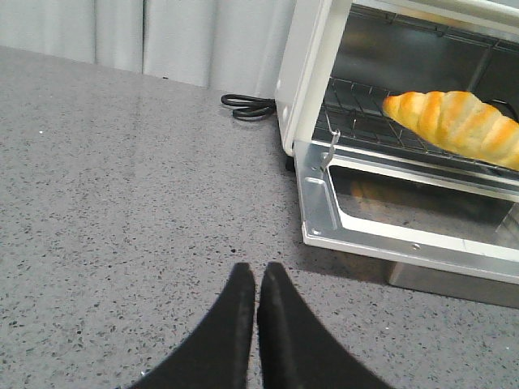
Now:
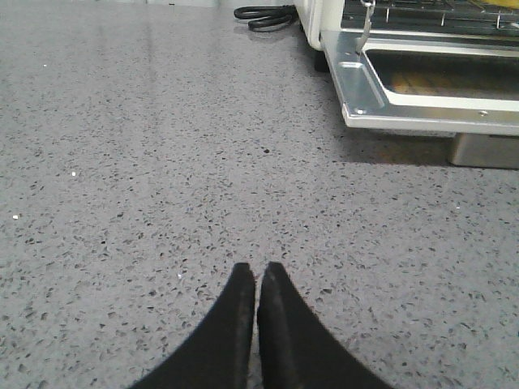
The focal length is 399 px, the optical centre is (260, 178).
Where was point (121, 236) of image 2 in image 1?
[94, 327]
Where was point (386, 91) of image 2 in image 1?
[340, 212]
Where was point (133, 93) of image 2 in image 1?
[120, 173]
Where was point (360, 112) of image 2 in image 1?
[316, 233]
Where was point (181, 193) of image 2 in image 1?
[152, 287]
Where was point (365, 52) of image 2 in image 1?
[328, 168]
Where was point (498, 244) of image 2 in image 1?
[414, 368]
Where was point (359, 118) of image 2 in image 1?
[315, 239]
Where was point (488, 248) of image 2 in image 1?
[405, 371]
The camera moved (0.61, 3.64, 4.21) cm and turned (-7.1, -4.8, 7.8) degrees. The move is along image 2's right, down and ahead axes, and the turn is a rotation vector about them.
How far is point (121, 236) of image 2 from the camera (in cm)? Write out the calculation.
Match in image 1: (94, 327)
Lens distortion: small
With the camera's turn undone = (94, 327) rotated by (7.1, 4.8, -7.8) degrees = (154, 287)
Disparity in y = 287 − 236 = 51 px
Pixels from centre = 287 − 178 = 109 px
Depth = (focal length × move down − pixels from centre × move ahead) / disparity = (399 × 3.64 − 109 × 4.21) / 51 = (1452.36 − 458.89) / 51 = 993.47 / 51 = 19.5 cm
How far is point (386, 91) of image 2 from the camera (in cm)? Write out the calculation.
Match in image 1: (340, 212)
Lens distortion: small
With the camera's turn undone = (340, 212) rotated by (7.1, 4.8, -7.8) degrees = (376, 149)
Disparity in y = 149 − 91 = 58 px
Pixels from centre = 149 − 178 = -29 px
Depth = (focal length × move down − pixels from centre × move ahead) / disparity = (399 × 3.64 − (-29) × 4.21) / 58 = (1452.36 − (-122.09)) / 58 = 1574.45 / 58 = 27.1 cm
